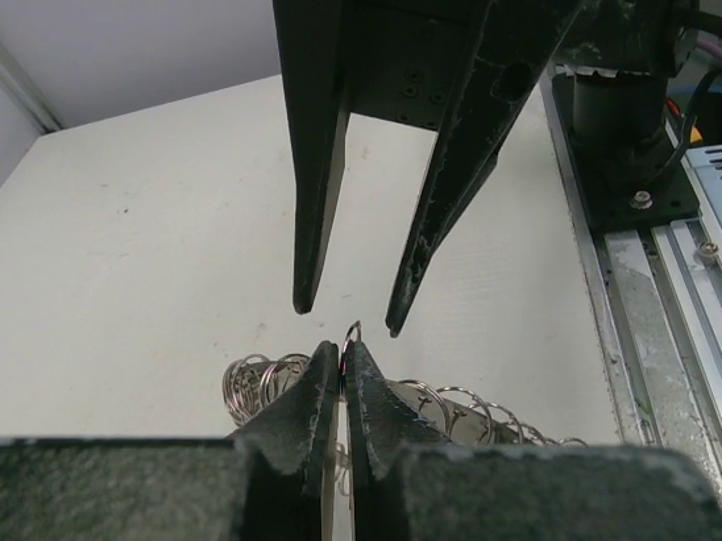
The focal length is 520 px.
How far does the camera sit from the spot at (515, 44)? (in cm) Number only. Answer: 12.1
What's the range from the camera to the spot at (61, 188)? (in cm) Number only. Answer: 64.3
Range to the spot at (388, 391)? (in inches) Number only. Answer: 4.1
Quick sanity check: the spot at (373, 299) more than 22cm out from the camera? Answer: Yes
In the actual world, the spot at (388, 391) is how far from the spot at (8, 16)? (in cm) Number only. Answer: 86.3
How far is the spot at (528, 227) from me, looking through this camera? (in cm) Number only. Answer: 39.2
